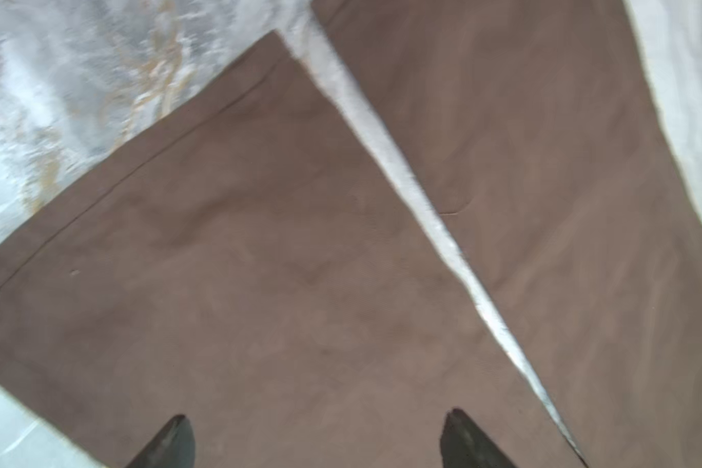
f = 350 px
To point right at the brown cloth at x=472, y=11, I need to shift 11 centimetres to the right and 11 centimetres up.
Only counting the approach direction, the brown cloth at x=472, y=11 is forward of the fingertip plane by 21 centimetres.
